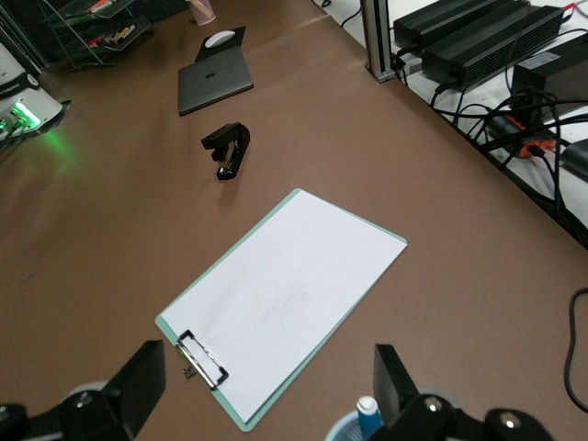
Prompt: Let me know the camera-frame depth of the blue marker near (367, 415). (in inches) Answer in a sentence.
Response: The blue marker near (367, 415) lies at roughly 10.2 inches from the camera.

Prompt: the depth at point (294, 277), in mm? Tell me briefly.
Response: Point (294, 277) sits 493 millimeters from the camera.

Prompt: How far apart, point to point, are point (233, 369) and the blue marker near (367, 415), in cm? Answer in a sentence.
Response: A straight line from point (233, 369) to the blue marker near (367, 415) would be 21.4 centimeters long.

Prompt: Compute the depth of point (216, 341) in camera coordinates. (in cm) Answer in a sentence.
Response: Relative to the camera, point (216, 341) sits at a depth of 45.9 centimeters.

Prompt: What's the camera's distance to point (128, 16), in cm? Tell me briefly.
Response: In camera coordinates, point (128, 16) has a depth of 162.7 centimeters.

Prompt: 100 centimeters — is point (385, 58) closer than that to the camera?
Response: yes

